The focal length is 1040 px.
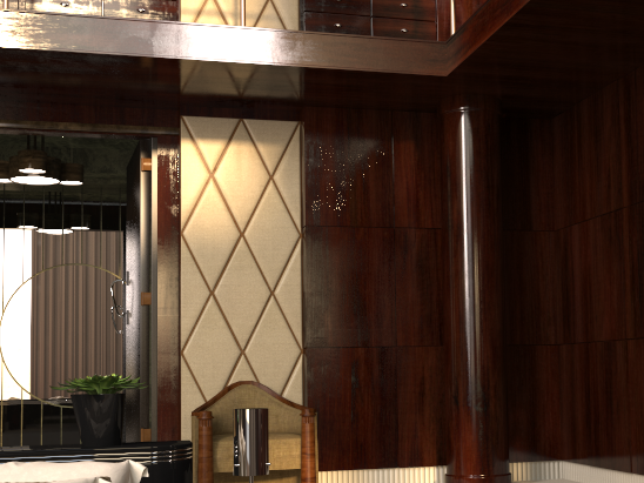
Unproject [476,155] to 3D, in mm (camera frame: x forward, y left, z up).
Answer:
(5064, -754, 419)

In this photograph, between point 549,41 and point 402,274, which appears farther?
point 402,274

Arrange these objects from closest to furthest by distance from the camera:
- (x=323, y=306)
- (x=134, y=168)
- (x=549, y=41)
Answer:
(x=549, y=41), (x=323, y=306), (x=134, y=168)

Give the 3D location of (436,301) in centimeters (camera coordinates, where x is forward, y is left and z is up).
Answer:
(533, -59, -31)

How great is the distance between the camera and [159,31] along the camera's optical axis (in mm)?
4567

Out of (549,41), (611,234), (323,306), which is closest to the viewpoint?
(549,41)

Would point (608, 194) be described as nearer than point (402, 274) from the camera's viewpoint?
Yes

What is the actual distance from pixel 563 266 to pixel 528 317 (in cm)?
33

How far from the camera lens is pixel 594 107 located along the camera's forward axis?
5055 mm

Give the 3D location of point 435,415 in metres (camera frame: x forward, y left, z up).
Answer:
(5.25, -0.58, -0.89)

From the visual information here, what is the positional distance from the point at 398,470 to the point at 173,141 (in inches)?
79.5

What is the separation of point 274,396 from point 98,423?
7.16 ft

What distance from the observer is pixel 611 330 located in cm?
482

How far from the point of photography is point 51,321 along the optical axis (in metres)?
6.91

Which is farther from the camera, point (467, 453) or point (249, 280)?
point (249, 280)

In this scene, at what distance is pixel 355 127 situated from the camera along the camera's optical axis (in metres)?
5.36

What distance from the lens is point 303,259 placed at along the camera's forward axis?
5279 mm

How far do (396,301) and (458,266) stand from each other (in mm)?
431

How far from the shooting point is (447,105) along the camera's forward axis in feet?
16.9

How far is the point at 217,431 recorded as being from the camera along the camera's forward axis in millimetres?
4927

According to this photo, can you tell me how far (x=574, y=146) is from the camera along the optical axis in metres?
5.28

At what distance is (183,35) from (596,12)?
175 cm

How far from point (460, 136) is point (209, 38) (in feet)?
4.28
